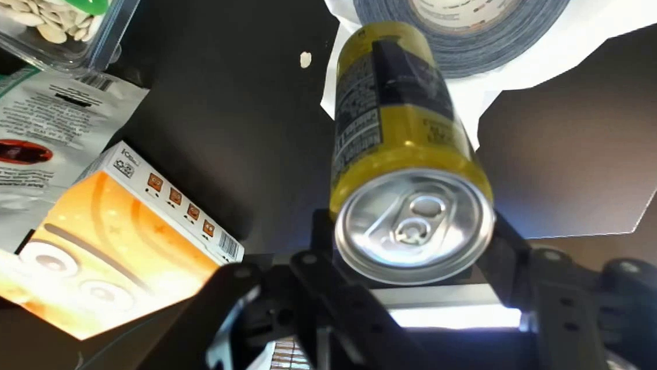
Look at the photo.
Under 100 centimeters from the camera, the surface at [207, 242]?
Yes

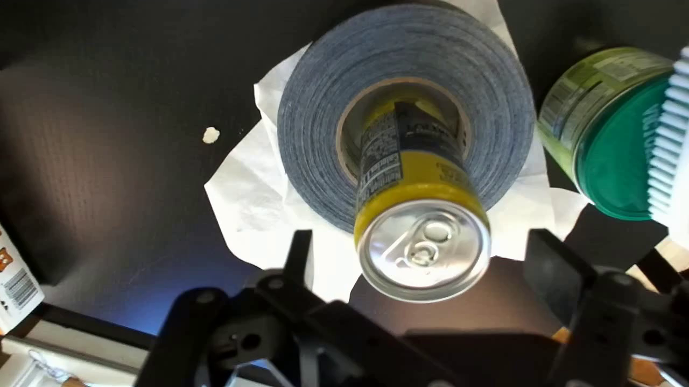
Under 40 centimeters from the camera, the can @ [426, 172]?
Yes

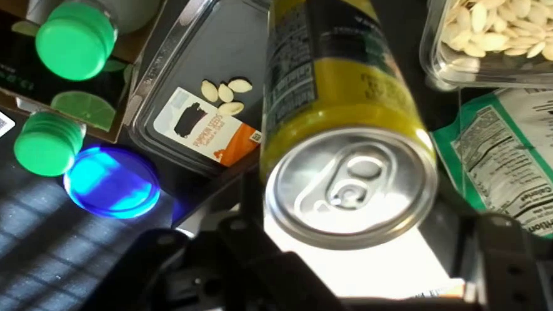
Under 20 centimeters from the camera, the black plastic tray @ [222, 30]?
No

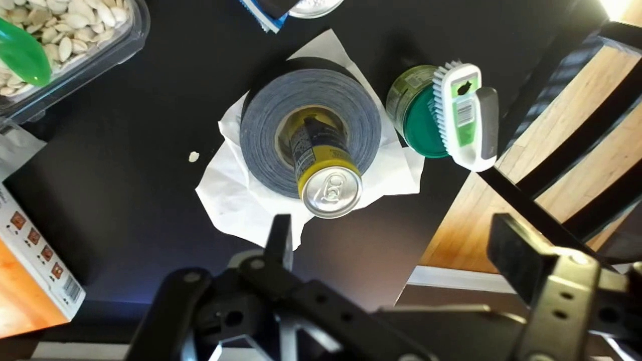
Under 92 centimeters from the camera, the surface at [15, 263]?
Yes

